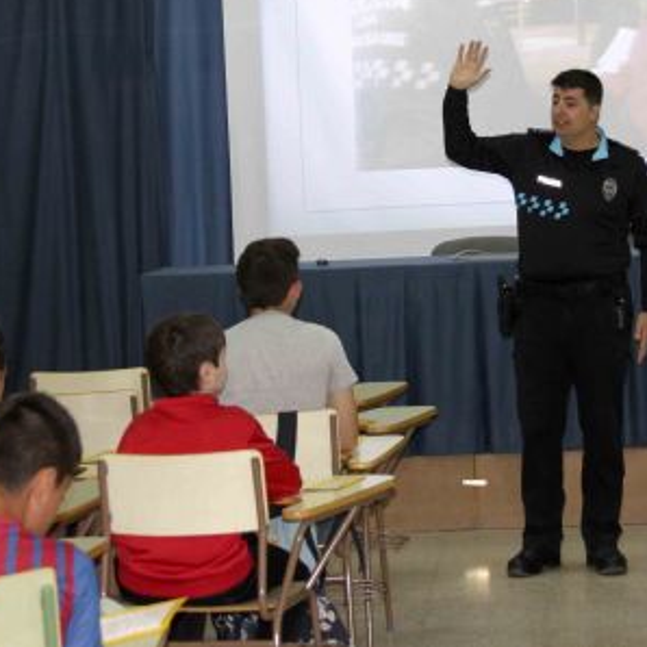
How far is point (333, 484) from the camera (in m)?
4.078
